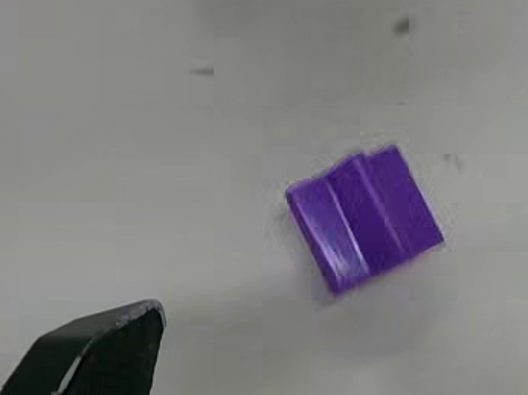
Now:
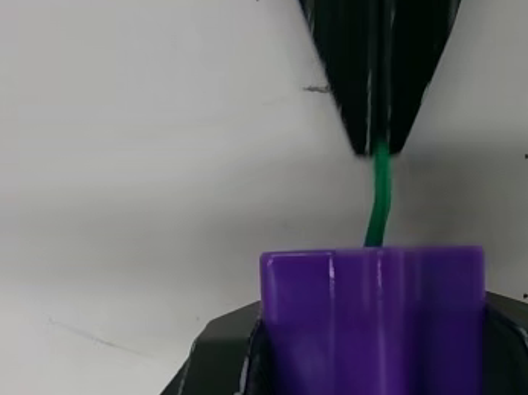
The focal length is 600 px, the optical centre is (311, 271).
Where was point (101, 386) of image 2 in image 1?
[82, 284]
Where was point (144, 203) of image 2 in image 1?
[95, 156]
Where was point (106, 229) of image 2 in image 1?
[70, 176]
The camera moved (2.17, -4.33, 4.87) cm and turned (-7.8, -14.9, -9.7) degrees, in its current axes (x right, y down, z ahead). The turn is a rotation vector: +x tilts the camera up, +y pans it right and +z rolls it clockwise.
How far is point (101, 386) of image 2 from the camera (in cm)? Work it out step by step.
In image 1: (82, 284)
Lens distortion: small
Without the rotation = (82, 284) rotated by (7.8, 14.9, 9.7) degrees = (254, 180)
Shift in y = 180 − 386 = -206 px
Pixels from centre = 180 − 271 = -91 px
Depth = (focal length × move down − pixels from centre × move ahead) / shift = (600 × (-4.33) − (-91) × 4.87) / (-206) = (-2598 − (-443.17)) / (-206) = -2154.83 / (-206) = 10.5 cm
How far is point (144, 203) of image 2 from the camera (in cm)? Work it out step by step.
In image 1: (95, 156)
Lens distortion: small
Without the rotation = (95, 156) rotated by (7.8, 14.9, 9.7) degrees = (283, 55)
Shift in y = 55 − 203 = -148 px
Pixels from centre = 55 − 271 = -216 px
Depth = (focal length × move down − pixels from centre × move ahead) / shift = (600 × (-4.33) − (-216) × 4.87) / (-148) = (-2598 − (-1051.92)) / (-148) = -1546.08 / (-148) = 10.4 cm
